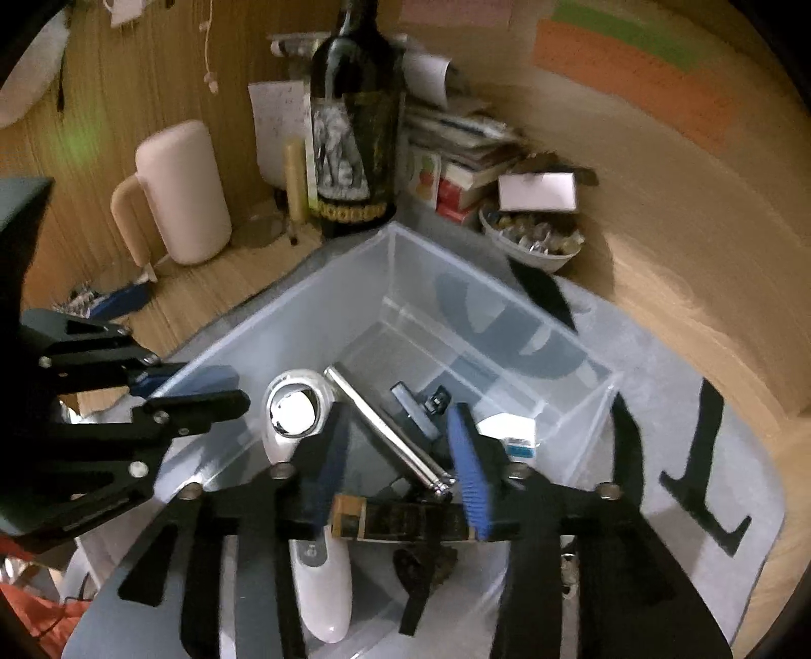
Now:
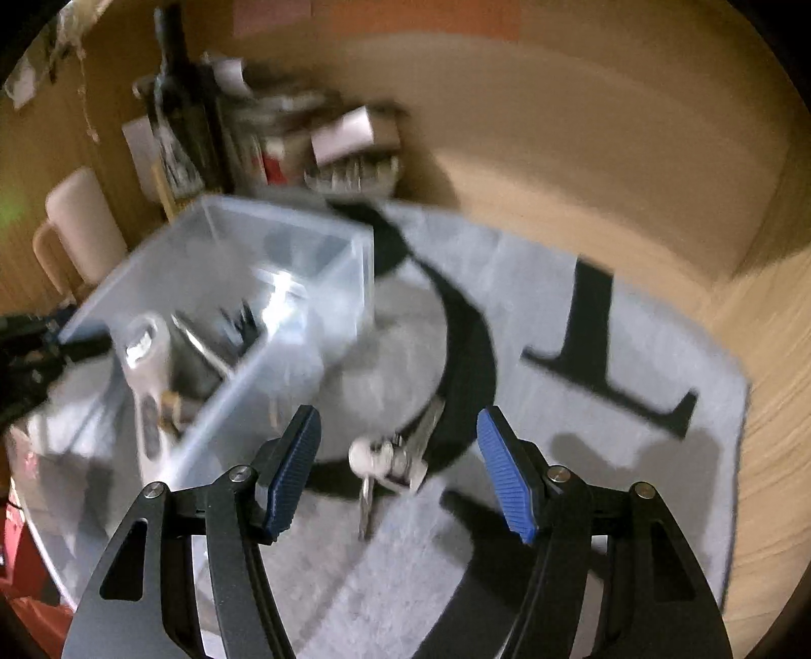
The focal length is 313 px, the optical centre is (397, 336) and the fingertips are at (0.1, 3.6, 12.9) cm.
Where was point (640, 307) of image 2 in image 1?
[737, 437]
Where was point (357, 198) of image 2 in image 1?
[539, 265]
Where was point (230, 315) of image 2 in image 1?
[414, 391]
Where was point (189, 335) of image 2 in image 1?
[355, 402]
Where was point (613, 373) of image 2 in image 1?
[708, 496]
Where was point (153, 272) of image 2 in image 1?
[309, 309]
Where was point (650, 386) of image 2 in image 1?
[726, 508]
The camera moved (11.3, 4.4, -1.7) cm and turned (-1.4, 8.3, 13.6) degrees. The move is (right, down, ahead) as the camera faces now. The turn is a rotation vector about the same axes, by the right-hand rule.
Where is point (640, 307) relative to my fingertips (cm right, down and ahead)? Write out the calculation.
In image 1: (737, 437)
Lens distortion: too large to triangulate
Estimated depth ≈ 23.0 cm
Right of the camera ≈ 23.1 cm
Down from the camera ≈ -2.7 cm
Offset = (right, down, depth) - fingertips = (23.1, -2.7, 23.0) - (0.1, 3.6, 12.9) = (23.0, -6.3, 10.1) cm
Between the fingers? no
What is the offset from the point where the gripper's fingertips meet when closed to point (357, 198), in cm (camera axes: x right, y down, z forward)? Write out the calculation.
In image 1: (539, 265)
Lens distortion: too large to triangulate
Estimated depth ≈ 29.2 cm
Right of the camera ≈ -4.0 cm
Down from the camera ≈ -13.8 cm
Offset = (right, down, depth) - fingertips = (-4.0, -13.8, 29.2) - (0.1, 3.6, 12.9) = (-4.1, -17.4, 16.3) cm
Between the fingers? no
